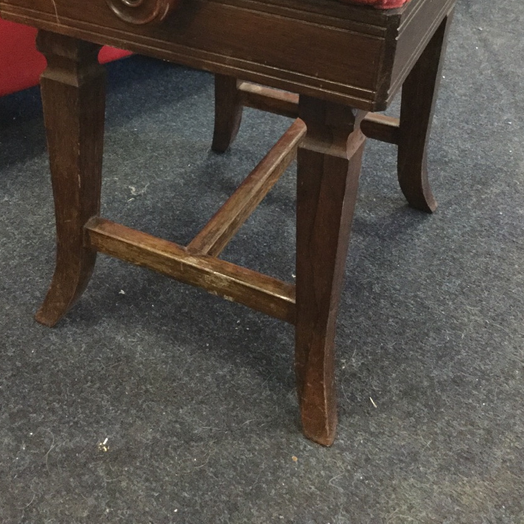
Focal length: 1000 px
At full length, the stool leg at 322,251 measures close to 33.0 centimetres.
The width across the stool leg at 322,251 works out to 4.7 centimetres.
